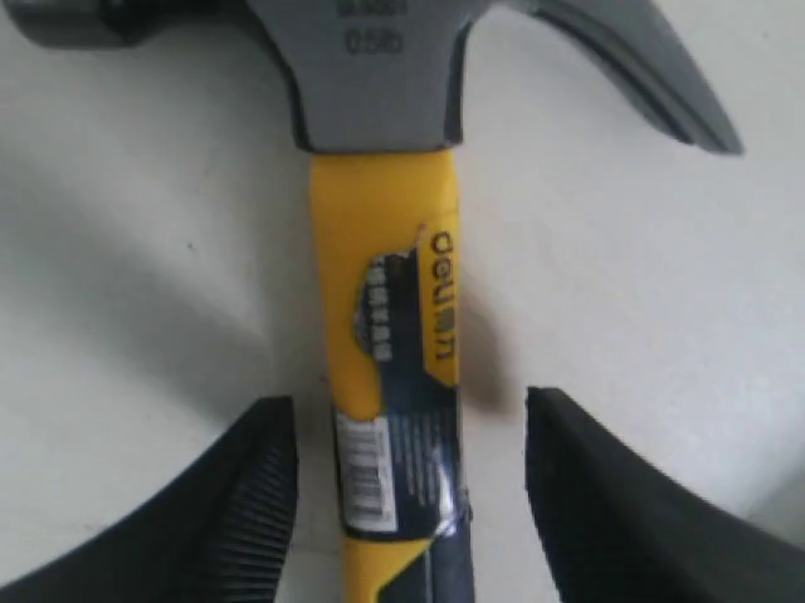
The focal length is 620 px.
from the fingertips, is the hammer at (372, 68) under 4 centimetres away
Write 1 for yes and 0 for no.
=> 0
